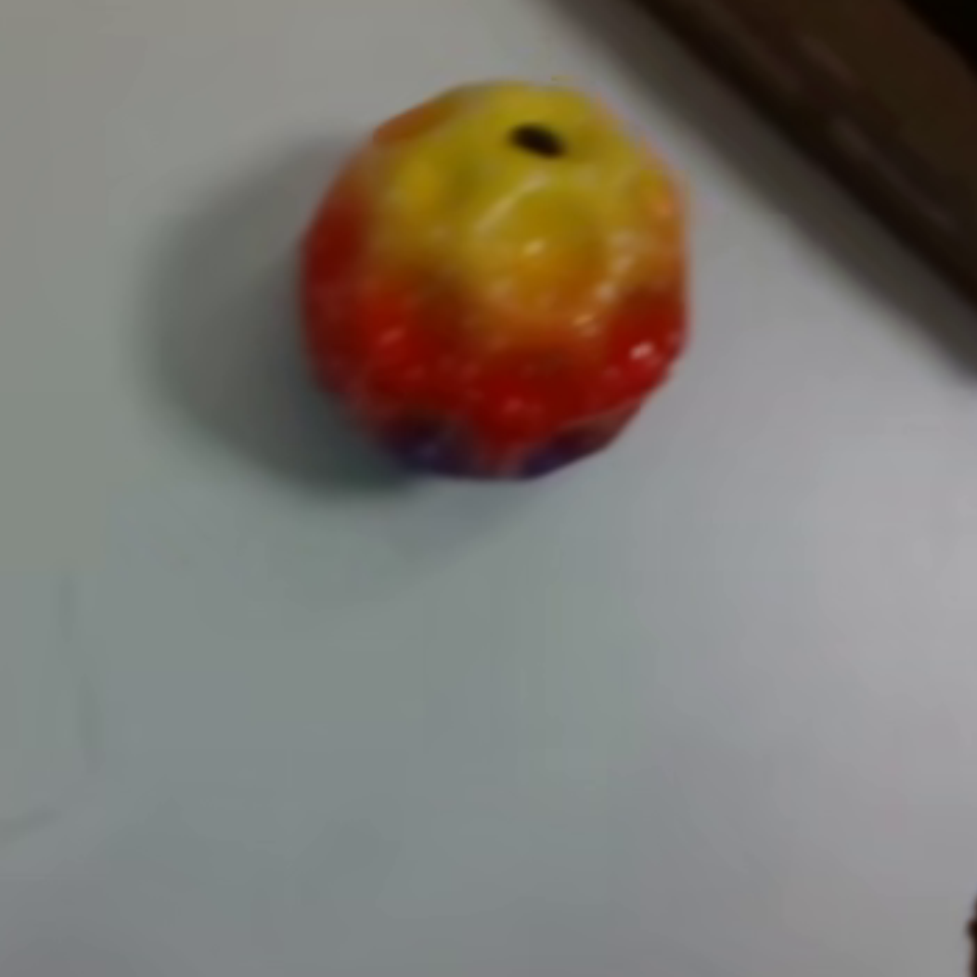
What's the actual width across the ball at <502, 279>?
2.6 inches, roughly.
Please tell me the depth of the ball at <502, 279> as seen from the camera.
That's 10.6 inches.
